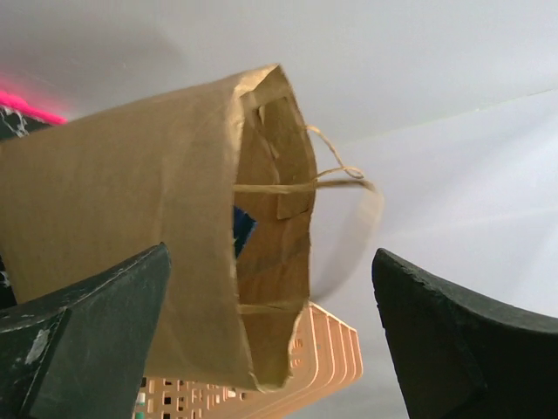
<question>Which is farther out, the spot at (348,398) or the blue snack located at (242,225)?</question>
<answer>That would be the spot at (348,398).</answer>
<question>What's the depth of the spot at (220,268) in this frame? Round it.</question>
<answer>Close to 19 centimetres.</answer>
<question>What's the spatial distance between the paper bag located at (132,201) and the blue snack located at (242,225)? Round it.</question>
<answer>They're about 8 centimetres apart.</answer>
